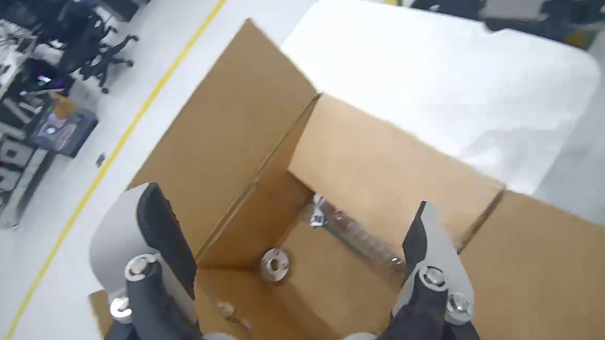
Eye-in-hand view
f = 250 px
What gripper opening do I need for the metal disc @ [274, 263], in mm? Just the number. 56
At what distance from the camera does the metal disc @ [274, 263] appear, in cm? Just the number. 46.8
